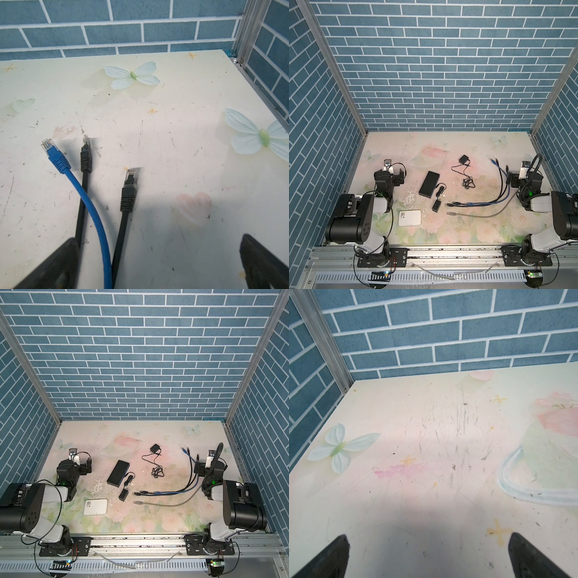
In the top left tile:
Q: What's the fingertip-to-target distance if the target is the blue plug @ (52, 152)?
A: Approximately 148 mm
